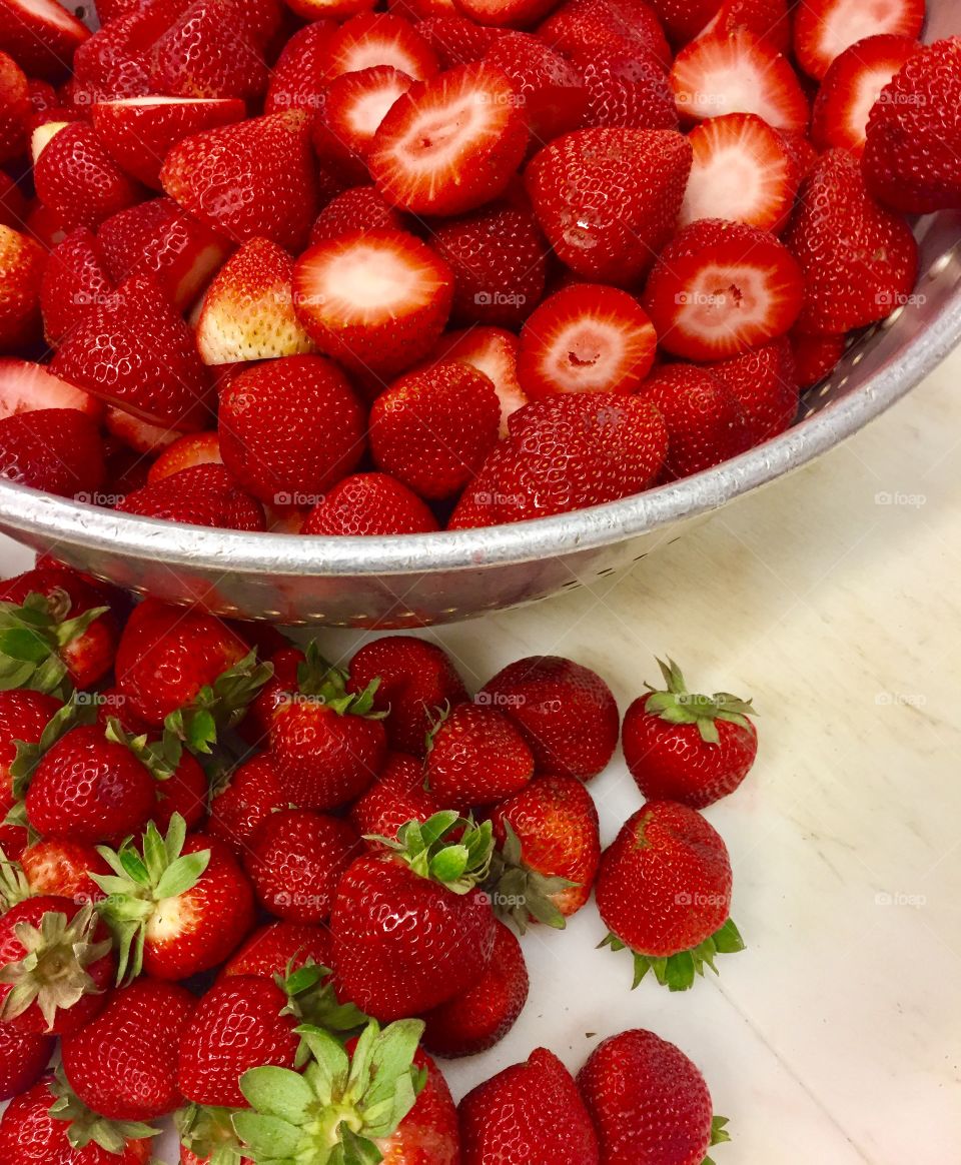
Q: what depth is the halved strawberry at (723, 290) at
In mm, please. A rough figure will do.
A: 390 mm
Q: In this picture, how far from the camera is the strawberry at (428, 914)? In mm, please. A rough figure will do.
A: 354 mm
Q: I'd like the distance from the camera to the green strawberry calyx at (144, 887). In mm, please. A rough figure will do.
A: 378 mm
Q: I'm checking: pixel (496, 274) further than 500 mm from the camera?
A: no
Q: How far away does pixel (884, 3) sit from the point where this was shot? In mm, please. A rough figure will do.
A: 429 mm
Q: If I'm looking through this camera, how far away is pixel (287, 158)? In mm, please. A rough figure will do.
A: 398 mm
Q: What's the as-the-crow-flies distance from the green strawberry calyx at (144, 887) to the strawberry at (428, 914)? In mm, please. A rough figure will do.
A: 70 mm
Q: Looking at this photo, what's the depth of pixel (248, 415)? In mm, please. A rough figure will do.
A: 375 mm
